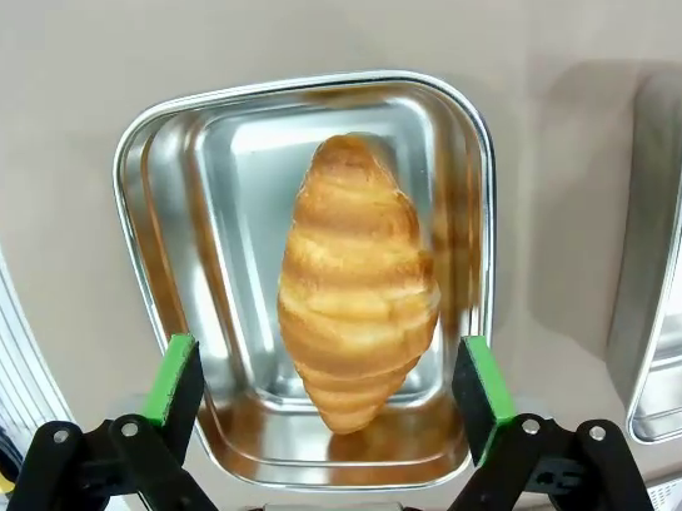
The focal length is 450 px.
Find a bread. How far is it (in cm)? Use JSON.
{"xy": [357, 278], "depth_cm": 16.5}
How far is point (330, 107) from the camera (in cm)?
17.8
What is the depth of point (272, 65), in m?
0.18
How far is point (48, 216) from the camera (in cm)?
22.5
